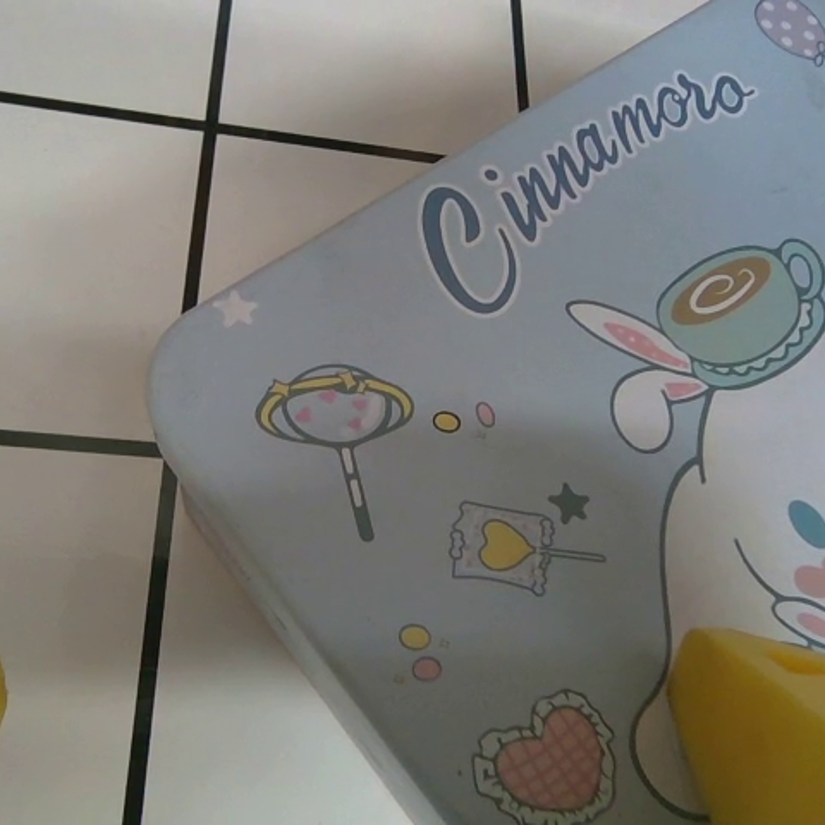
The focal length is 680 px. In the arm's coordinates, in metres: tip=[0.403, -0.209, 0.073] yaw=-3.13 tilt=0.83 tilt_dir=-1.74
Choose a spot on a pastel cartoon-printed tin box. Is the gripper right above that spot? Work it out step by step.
Pastel cartoon-printed tin box: pixel (542, 421)
Going straight down, the gripper lands at: (336, 663)
Gap right in the picture ≈ 0.029 m
Gap up in the picture ≈ 0.033 m
Picture right, in the arm's axes = (cos(yaw), sin(yaw)) = (cos(-3.13), sin(-3.13)) = (-1.000, -0.012)
Picture up, in the arm's axes = (-sin(yaw), cos(yaw)) = (0.012, -1.000)
Move = gap right × picture right + gap up × picture up = 0.029 × (-1.000, -0.012) + 0.033 × (0.012, -1.000) = (-0.029, -0.033) m
Goal = tip + move = (0.403, -0.209) + (-0.029, -0.033) = (0.374, -0.242) m
Distance to move = √((-0.029)² + (-0.033)²) = 0.044 m
Lined up (within 0.02 m)? 0.044 ≥ 0.02, so no
